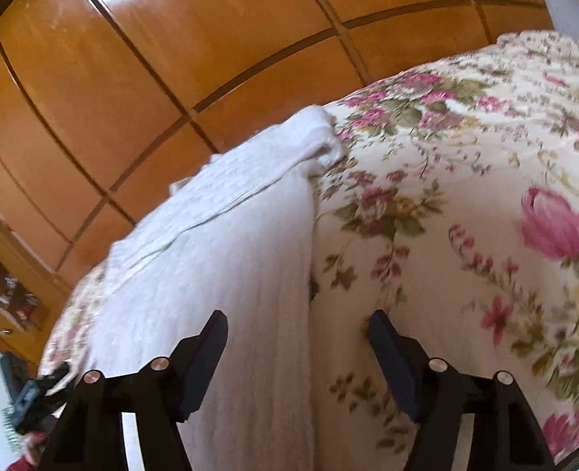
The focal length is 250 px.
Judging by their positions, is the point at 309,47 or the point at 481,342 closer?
the point at 481,342

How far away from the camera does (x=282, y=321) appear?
0.473 feet

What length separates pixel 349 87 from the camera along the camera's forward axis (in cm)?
47.9

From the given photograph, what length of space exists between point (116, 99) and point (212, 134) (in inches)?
11.39

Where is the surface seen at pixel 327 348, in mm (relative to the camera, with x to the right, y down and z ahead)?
(19, 58, 119)

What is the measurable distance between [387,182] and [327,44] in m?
0.430

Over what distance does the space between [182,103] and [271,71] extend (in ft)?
0.703

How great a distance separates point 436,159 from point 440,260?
0.335ft

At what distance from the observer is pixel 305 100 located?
0.503 metres

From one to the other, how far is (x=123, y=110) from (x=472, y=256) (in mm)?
718

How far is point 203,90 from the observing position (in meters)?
0.479

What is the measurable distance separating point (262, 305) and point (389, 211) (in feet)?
0.345

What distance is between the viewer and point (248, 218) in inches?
9.43

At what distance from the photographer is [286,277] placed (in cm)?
16.7

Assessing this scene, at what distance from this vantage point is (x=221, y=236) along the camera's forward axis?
0.246 meters

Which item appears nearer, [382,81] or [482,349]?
[482,349]

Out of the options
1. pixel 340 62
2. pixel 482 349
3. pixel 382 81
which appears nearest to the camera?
pixel 482 349

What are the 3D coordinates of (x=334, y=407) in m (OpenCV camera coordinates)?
(0.020, 0.079, 0.096)

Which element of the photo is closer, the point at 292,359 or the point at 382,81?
the point at 292,359

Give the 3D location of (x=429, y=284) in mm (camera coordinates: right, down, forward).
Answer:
(70, 24, 111)

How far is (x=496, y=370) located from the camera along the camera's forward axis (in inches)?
2.60

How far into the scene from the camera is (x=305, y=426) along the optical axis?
9.4cm

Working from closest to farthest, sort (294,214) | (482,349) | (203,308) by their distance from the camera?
(482,349)
(203,308)
(294,214)
